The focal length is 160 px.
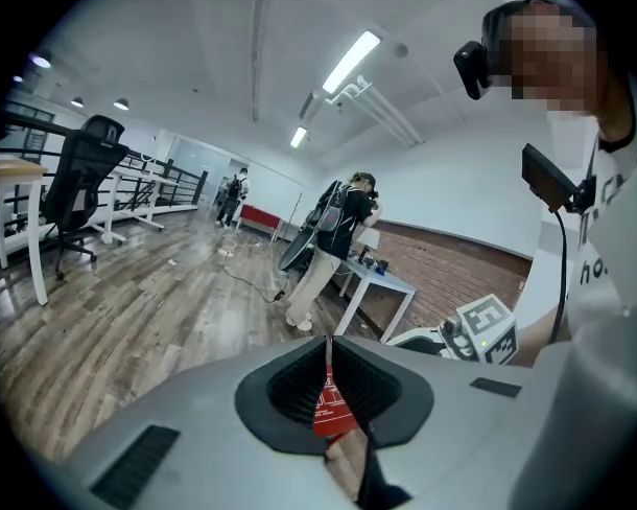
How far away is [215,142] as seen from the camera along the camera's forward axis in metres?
3.886

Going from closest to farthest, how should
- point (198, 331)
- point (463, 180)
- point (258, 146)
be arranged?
point (198, 331) → point (463, 180) → point (258, 146)

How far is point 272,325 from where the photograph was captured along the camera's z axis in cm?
128.7

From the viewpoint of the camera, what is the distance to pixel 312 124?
3.174 m

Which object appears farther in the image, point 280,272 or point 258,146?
point 258,146

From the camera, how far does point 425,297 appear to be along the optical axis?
143.5 centimetres

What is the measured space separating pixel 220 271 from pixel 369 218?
5.693ft

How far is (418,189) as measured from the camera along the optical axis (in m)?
1.762

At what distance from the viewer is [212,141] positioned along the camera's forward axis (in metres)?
3.837

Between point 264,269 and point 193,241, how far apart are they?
1.205m

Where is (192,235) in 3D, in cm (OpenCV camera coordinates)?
(-212.5, -33.8, 230.1)

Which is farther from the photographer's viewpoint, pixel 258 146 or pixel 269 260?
pixel 258 146

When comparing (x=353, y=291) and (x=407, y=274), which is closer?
(x=407, y=274)

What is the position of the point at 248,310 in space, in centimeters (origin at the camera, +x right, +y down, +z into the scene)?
(-64.2, 50.2, 133.0)

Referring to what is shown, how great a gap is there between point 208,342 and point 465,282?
211.0cm

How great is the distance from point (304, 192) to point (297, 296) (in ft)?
14.743

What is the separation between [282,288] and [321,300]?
1.862 ft

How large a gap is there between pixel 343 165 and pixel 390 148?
70.74 inches

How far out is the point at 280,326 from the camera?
52.01 inches

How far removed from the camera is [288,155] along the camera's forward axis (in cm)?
472.1

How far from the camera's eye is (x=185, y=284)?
1.207m

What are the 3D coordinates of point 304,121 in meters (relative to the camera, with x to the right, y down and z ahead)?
(-0.319, -2.723, 2.704)

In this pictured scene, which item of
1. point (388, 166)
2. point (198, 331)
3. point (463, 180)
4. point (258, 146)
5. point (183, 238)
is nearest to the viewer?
point (198, 331)
